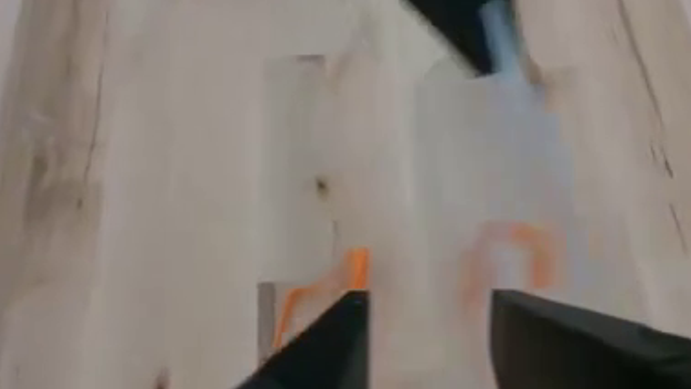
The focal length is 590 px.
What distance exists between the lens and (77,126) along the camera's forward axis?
375 millimetres

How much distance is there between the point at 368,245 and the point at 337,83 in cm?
11.5

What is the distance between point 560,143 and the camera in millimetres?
373

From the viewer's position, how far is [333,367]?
0.236 feet

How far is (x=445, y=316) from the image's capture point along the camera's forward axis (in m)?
0.324

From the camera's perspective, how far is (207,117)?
0.379 m

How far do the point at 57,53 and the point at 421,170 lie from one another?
0.251 meters

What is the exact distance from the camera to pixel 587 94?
1.278 feet

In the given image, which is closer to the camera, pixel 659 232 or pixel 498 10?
pixel 498 10

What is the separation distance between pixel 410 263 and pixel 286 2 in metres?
0.208

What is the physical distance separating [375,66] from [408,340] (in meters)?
0.183

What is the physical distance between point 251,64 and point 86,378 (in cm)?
21.4

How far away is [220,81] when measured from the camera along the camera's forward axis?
1.282 ft

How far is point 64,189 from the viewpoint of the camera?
35.7cm

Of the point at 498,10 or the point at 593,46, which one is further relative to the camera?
the point at 593,46

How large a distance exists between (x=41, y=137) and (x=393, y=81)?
223 mm

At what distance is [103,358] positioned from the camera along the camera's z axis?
314 millimetres

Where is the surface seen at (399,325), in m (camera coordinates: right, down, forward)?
(0.030, 0.072, 0.322)

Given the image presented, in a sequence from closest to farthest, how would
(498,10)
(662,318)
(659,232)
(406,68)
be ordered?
(498,10)
(662,318)
(659,232)
(406,68)

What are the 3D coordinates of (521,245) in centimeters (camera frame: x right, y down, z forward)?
(10.4, 3.0, 34.2)

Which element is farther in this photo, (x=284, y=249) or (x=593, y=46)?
(x=593, y=46)

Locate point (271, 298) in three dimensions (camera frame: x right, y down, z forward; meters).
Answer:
(-0.040, 0.058, 0.328)

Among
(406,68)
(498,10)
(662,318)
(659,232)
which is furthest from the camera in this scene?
(406,68)
